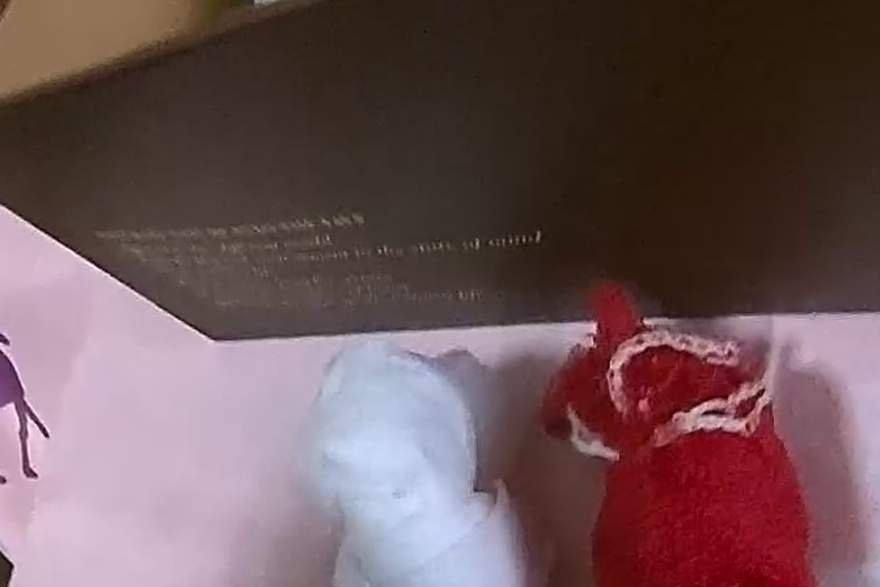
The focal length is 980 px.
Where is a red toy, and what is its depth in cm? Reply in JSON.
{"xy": [702, 520], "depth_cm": 13.6}
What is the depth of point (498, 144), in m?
0.12
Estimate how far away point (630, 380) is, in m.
0.15
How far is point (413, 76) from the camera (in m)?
0.11
